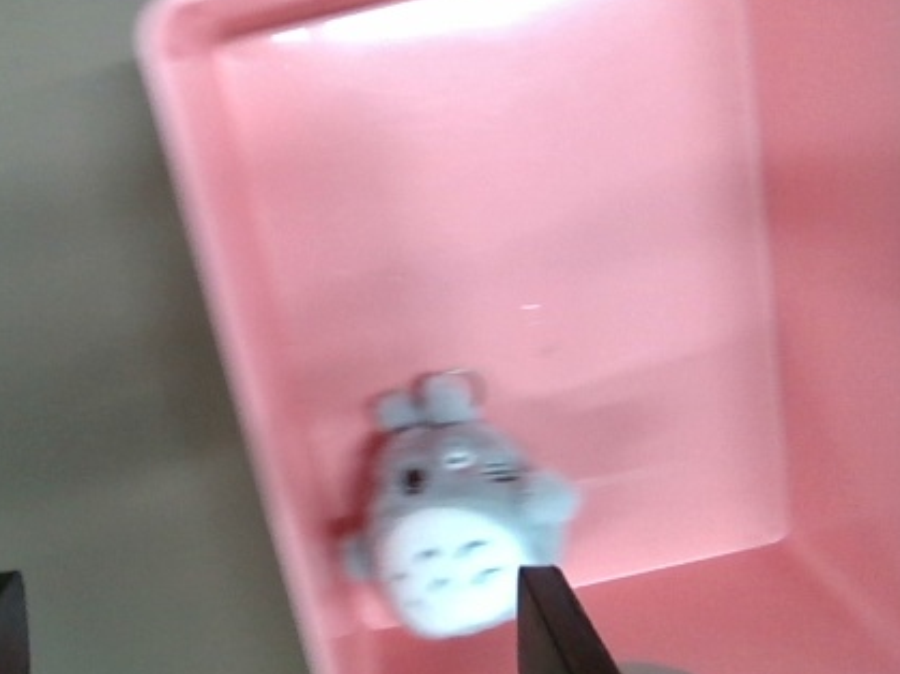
gripper cam: up or down to line up with the pink bin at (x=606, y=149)?
Up, toward the pink bin.

how far is the pink bin off the gripper centerline, left or right?
My estimate is 5.3 in to the right.

sideways offset the small grey plush toy vs gripper
Looks like 2.6 in to the right.

5 in forward along the gripper axis — would that still leave it short of the small grey plush toy? Yes or no?
Yes

